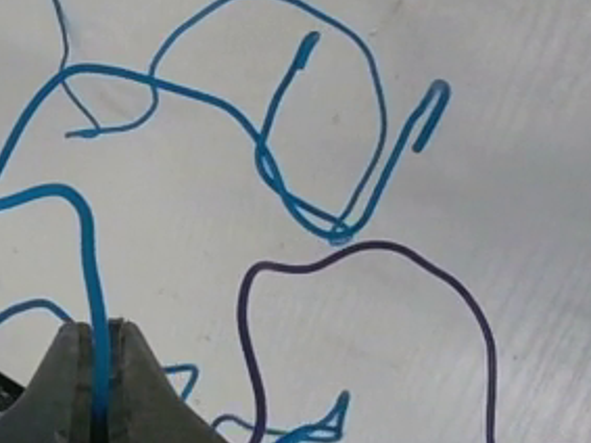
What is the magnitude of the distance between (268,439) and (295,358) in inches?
1.54

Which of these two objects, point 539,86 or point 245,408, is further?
point 245,408

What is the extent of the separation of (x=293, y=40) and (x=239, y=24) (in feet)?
0.075

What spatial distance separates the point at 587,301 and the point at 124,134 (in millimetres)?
185

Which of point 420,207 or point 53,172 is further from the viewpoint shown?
point 53,172

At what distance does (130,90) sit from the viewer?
1.209ft

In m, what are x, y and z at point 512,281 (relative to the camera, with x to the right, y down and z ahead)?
(0.070, 0.019, 0.327)

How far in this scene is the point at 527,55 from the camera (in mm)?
311

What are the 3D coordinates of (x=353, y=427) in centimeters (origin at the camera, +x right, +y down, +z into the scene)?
(2.0, 7.8, 36.0)

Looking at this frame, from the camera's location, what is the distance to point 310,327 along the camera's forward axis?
14.13 inches

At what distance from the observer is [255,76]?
347mm

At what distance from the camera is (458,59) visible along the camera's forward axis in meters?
0.319

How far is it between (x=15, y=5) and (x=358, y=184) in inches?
6.76

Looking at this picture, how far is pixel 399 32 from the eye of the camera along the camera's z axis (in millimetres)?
324

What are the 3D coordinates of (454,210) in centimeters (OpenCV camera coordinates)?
(5.2, -0.5, 32.9)

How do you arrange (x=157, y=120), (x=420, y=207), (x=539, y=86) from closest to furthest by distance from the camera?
(x=539, y=86) → (x=420, y=207) → (x=157, y=120)

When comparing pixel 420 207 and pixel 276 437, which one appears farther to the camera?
pixel 276 437

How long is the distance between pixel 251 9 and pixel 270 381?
14.7cm

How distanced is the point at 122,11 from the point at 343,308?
5.84 inches

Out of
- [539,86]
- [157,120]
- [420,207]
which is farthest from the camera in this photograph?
[157,120]

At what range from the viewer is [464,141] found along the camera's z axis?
1.062 feet

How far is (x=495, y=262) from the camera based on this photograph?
0.327 meters

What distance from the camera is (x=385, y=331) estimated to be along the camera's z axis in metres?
0.348
